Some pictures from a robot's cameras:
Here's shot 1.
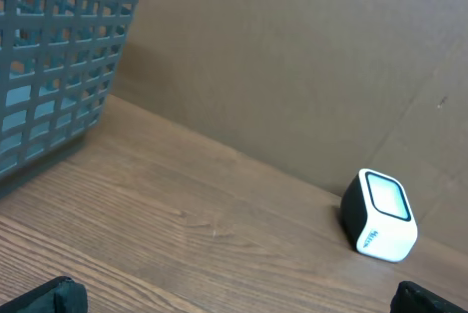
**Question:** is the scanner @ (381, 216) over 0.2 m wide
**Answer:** no

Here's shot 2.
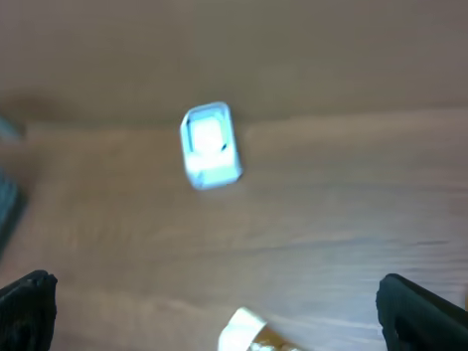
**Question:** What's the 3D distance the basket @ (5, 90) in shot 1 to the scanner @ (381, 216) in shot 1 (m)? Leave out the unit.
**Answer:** 0.460

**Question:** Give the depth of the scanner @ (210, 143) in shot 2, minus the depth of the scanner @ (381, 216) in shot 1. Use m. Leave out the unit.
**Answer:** 0.105

